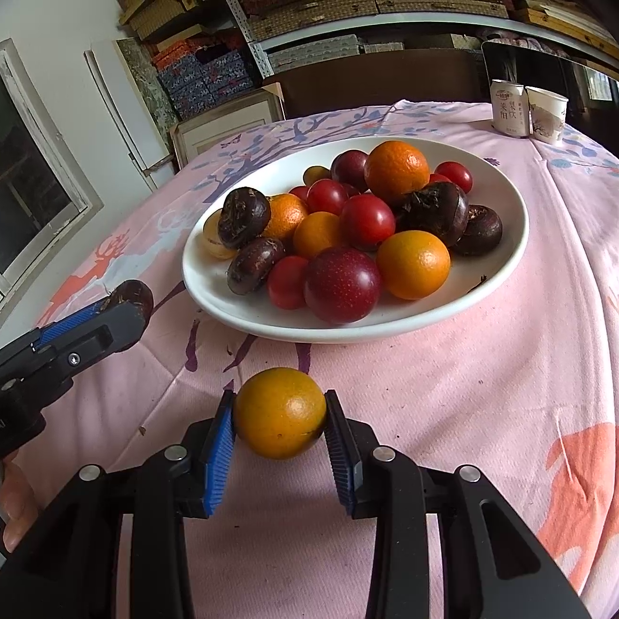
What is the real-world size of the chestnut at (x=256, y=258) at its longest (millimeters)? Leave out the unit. 40
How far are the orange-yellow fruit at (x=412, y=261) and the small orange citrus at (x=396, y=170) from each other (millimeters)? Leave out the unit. 68
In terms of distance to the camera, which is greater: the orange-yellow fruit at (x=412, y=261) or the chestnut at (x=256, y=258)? chestnut
